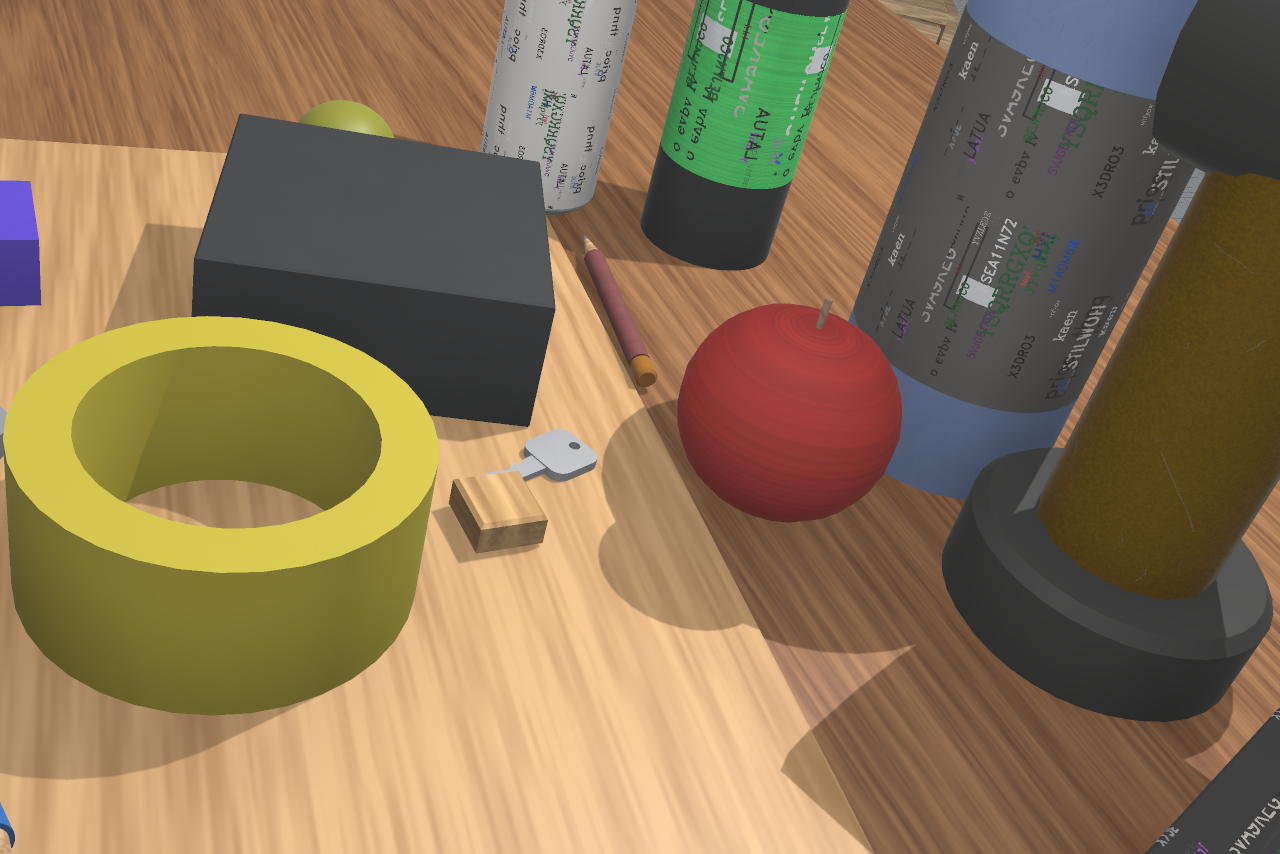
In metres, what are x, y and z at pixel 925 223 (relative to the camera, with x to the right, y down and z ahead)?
(0.095, -0.068, 0.445)

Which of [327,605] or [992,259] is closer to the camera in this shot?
[327,605]

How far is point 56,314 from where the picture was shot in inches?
17.55

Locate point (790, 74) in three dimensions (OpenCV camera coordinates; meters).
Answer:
(0.060, -0.140, 0.533)

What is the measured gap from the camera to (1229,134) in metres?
0.336

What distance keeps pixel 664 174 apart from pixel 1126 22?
0.230 meters

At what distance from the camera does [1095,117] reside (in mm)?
399

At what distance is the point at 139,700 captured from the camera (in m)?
0.325

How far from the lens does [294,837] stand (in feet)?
1.008

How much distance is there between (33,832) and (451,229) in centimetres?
23.2

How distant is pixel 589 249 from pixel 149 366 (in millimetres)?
228

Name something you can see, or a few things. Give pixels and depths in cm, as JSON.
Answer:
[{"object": "box", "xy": [388, 258], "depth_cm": 42.7}, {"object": "block", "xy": [497, 511], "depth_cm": 39.7}]

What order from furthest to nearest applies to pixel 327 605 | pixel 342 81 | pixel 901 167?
pixel 901 167, pixel 342 81, pixel 327 605

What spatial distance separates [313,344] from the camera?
38.2 centimetres

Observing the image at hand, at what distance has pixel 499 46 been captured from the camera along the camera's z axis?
0.554 m

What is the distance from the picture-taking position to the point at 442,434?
1.447 feet

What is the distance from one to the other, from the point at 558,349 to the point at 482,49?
29.3cm

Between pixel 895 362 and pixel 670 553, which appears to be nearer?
pixel 670 553
